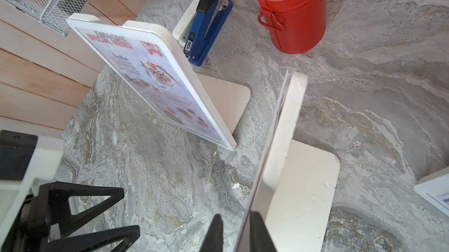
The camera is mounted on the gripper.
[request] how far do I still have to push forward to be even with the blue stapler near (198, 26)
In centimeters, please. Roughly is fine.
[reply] About 36 cm
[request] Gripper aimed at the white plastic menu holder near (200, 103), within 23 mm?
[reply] No
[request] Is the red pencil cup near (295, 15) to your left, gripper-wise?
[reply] No
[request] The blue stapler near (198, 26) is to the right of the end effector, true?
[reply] No
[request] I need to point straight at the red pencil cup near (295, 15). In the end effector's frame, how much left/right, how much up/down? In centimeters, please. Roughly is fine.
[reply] Right by 7 cm and up by 7 cm
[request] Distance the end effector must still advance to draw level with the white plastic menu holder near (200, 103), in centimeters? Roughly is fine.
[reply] About 15 cm
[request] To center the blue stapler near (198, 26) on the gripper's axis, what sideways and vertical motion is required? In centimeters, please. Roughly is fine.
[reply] Left by 8 cm and up by 5 cm
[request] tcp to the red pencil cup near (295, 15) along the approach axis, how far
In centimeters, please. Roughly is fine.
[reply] About 23 cm
